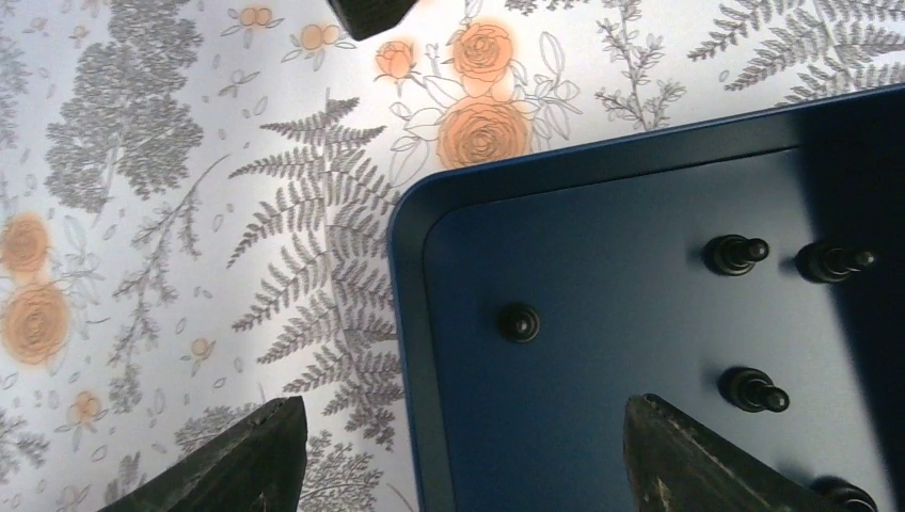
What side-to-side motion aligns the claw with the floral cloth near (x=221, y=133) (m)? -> 0.117 to the left
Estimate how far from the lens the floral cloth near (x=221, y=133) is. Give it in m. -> 0.223
